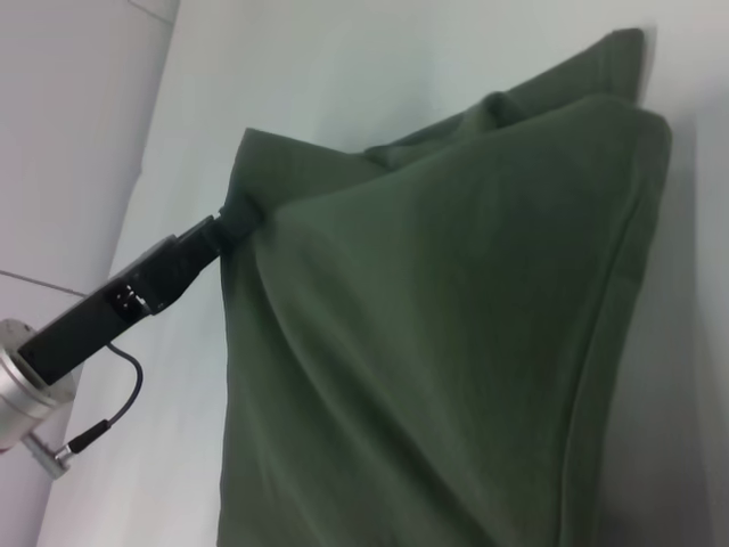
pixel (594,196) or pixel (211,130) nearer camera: pixel (594,196)
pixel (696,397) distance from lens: 20.4 cm
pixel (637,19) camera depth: 26.9 cm
